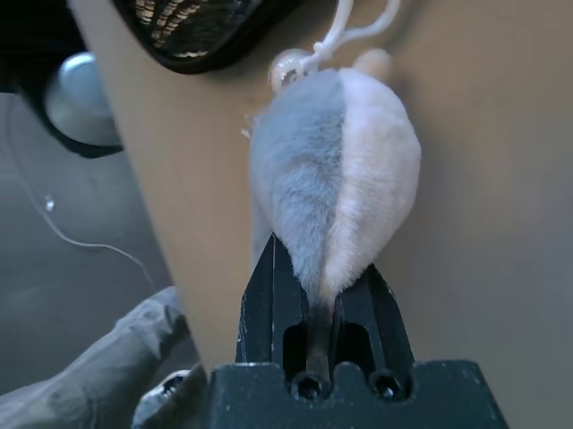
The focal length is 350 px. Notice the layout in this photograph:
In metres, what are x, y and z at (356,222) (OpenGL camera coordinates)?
(0.019, -0.002, -0.088)

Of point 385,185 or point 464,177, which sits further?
point 464,177

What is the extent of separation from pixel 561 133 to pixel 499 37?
39 mm

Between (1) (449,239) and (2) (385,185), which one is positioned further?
(1) (449,239)

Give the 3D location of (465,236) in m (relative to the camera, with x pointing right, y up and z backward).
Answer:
(0.069, -0.008, -0.132)

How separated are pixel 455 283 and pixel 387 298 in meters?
0.065

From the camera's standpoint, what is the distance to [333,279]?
87mm

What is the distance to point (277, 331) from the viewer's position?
7.6cm

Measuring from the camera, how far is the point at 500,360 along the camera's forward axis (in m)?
0.135

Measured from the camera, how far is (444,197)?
0.132 meters

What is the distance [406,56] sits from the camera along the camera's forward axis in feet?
0.419

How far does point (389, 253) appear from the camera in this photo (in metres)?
0.143

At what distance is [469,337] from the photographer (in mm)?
138

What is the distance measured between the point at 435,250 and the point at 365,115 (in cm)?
7.2

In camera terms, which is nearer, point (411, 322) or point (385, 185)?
point (385, 185)

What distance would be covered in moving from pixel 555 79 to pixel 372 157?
0.077 m

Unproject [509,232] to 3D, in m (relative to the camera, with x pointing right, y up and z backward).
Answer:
(0.082, -0.007, -0.126)

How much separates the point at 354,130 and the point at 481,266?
0.082m

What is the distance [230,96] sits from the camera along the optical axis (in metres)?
0.155

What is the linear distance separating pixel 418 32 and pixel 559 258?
9.4 cm

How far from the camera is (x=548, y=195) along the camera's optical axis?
120 millimetres
